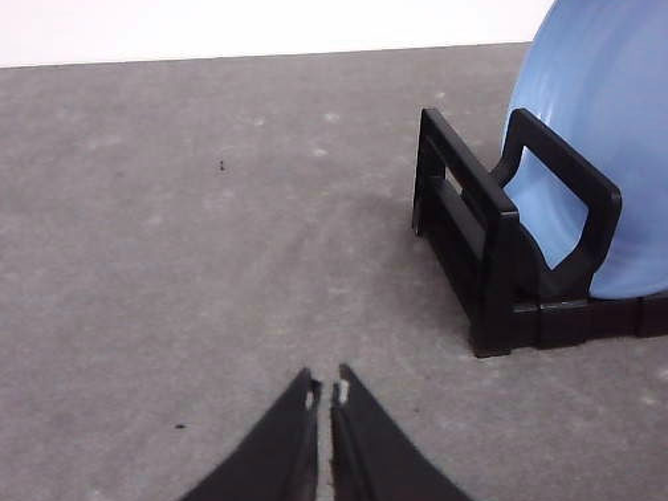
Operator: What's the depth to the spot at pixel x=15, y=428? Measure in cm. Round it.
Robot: 26 centimetres or so.
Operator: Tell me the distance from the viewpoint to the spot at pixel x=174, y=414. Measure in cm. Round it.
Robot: It's roughly 26 centimetres from the lens.
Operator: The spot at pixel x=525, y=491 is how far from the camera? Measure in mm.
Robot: It's roughly 229 millimetres from the lens.
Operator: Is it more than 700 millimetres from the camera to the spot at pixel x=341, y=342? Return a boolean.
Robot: False
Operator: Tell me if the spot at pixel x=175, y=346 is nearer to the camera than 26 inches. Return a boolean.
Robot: True
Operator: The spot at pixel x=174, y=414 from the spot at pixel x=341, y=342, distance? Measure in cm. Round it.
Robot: Close to 8 centimetres.
